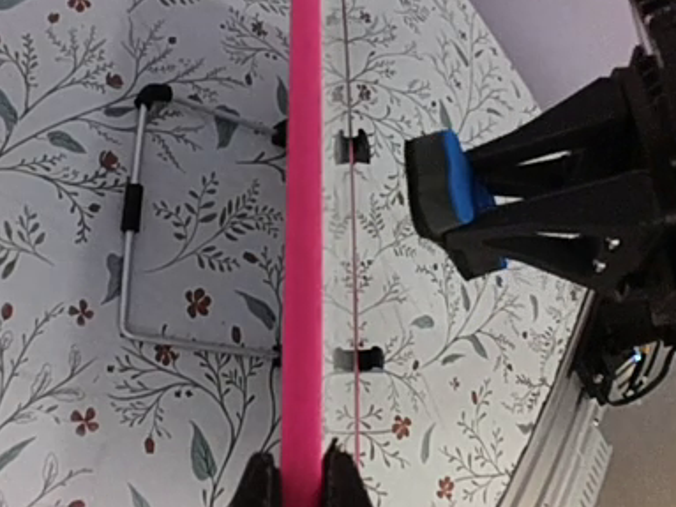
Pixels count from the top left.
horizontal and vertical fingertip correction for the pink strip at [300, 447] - right by 0.000 m, up by 0.012 m
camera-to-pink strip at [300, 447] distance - 0.085 m
